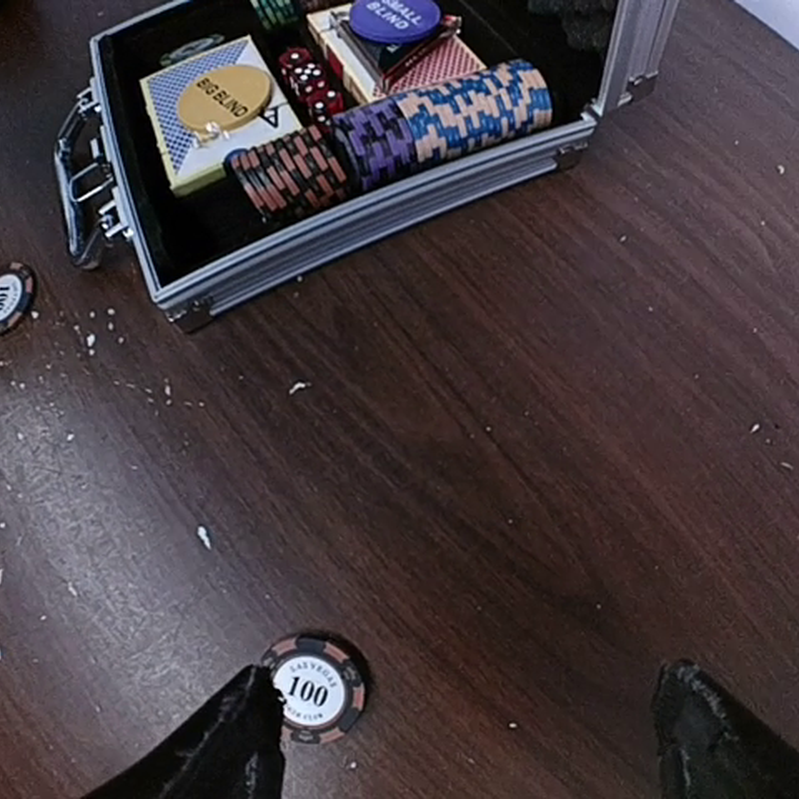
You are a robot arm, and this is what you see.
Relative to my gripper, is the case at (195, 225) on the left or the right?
left
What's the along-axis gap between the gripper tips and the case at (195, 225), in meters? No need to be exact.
0.17 meters
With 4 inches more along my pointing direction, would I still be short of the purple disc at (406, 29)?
yes
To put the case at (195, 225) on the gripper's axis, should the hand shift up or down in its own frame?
up
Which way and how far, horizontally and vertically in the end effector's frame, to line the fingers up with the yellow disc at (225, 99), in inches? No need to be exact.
4 inches to the left and 5 inches up
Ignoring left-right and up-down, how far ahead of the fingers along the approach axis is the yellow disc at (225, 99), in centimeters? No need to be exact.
20 centimeters
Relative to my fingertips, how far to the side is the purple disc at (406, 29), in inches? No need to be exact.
1 inch to the left
